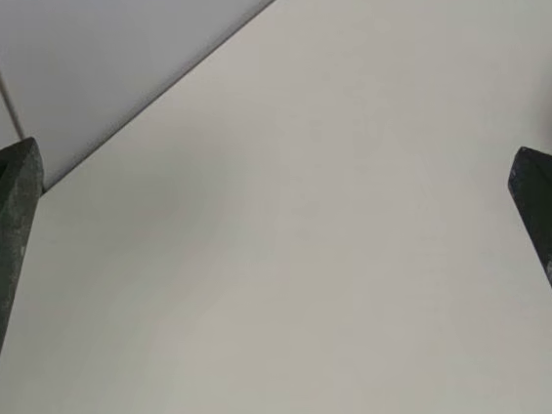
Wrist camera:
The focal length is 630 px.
Quick check: how far is the spot at pixel (312, 186) from the spot at pixel (226, 250)? Give it in centimetres.
6.8 cm
Can you measure the spot at pixel (377, 307) to the spot at pixel (218, 335)? Give it in centimetres.
9.0 cm
Check whether the distance from the camera to the spot at pixel (273, 92) exceeds 79 cm. Yes or no?
no
i need the depth for the spot at pixel (377, 307)
Give it in centimetres.
35.9 cm
